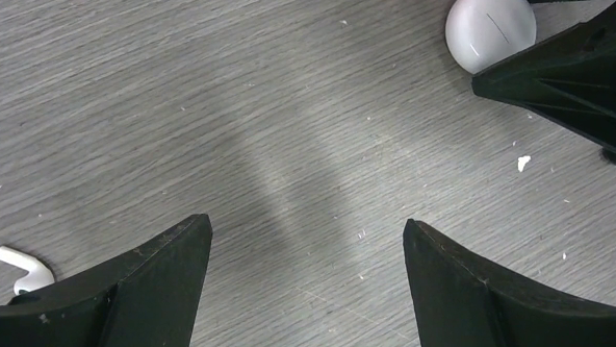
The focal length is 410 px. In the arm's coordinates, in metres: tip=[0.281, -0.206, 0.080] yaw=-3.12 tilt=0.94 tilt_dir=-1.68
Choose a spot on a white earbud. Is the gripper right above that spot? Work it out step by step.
White earbud: at (39, 276)
Where the gripper would land: (284, 216)
Error right in the image ≈ -0.115 m
Error up in the image ≈ -0.029 m
Image right, in the arm's axes = (cos(yaw), sin(yaw)) = (cos(-3.12), sin(-3.12)) = (-1.000, -0.022)
Image up, in the arm's axes = (-sin(yaw), cos(yaw)) = (0.022, -1.000)
Move = error right · image right + error up · image up = -0.115 · (-1.000, -0.022) + (-0.029) · (0.022, -1.000) = (0.114, 0.032) m
Goal = tip + move = (0.281, -0.206) + (0.114, 0.032) = (0.395, -0.174) m
Distance to move = √(0.114² + 0.032²) = 0.118 m
Lined up (within 0.02 m)? 0.118 ≥ 0.02, so no
